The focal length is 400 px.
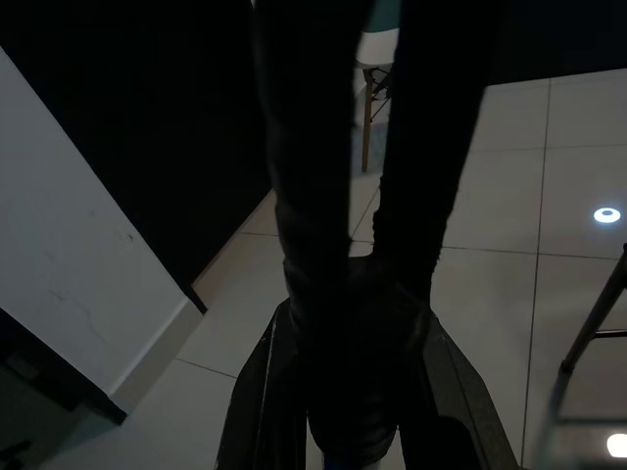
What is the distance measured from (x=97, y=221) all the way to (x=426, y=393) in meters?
1.014

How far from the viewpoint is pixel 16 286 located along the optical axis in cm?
81.6

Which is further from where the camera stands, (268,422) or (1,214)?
(1,214)

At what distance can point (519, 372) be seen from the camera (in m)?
0.832

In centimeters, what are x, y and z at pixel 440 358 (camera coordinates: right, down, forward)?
(2.4, 2.4, 7.5)

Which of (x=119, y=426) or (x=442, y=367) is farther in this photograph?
(x=119, y=426)

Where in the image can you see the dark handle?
(343, 295)

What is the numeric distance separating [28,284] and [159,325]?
0.344 metres

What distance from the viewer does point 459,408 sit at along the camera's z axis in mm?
67

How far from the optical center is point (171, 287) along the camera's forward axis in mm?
1114

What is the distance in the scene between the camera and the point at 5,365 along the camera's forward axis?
970 millimetres

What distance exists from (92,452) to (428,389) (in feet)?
3.874

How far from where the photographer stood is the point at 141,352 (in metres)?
1.050

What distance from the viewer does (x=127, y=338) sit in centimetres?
101.5

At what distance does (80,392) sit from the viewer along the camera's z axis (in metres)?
0.928

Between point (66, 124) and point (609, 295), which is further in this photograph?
point (66, 124)

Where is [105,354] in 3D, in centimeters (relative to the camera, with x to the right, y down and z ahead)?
(-51.1, 30.6, 96.7)

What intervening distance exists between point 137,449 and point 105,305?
1.149 ft
